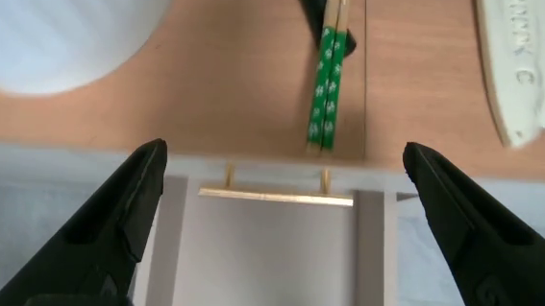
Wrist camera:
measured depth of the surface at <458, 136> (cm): 19.1
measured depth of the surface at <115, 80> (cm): 19.0
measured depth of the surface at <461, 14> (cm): 21.1
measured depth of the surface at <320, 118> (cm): 17.0
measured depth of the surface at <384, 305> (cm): 42.4
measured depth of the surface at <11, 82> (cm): 16.7
